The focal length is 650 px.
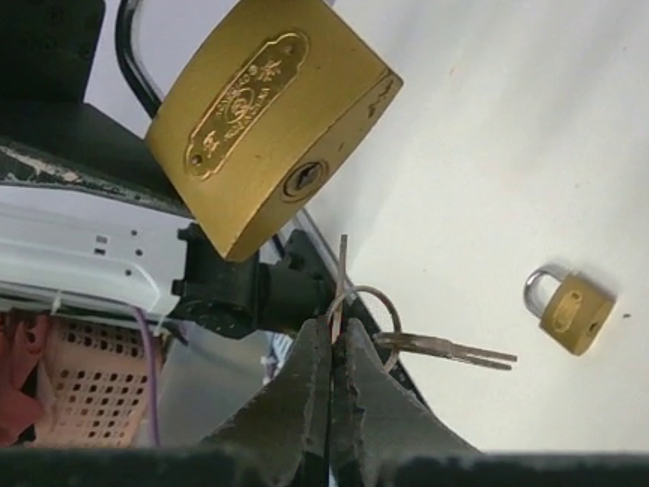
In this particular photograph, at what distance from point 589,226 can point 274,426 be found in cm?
34.2

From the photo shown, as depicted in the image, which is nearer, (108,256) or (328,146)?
(328,146)

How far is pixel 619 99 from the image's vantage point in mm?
385

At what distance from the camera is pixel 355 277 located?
0.590 metres

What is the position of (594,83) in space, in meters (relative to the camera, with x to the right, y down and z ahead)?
(0.170, -0.100, 0.405)

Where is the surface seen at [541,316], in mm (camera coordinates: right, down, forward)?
(130, 44, 383)

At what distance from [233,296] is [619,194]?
30.7cm

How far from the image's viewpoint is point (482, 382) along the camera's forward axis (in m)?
0.426

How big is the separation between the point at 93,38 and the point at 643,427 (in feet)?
1.011

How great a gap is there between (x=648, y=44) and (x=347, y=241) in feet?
1.026

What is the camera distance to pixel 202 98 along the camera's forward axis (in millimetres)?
178

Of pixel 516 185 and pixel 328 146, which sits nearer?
pixel 328 146

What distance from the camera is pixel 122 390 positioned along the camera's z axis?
962 mm

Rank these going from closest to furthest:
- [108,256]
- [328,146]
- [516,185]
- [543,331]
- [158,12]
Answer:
[328,146] → [543,331] → [516,185] → [108,256] → [158,12]

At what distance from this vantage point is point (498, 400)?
1.348ft

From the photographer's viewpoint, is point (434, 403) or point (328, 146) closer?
point (328, 146)

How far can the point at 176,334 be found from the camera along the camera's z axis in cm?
92.7

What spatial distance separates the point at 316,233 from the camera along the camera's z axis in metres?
0.669

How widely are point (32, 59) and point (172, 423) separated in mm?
771

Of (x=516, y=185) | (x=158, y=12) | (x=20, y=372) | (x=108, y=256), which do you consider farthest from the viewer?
(x=20, y=372)

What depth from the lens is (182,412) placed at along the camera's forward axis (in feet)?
2.881

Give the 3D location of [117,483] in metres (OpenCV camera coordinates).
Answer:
(-0.011, 0.012, 0.033)
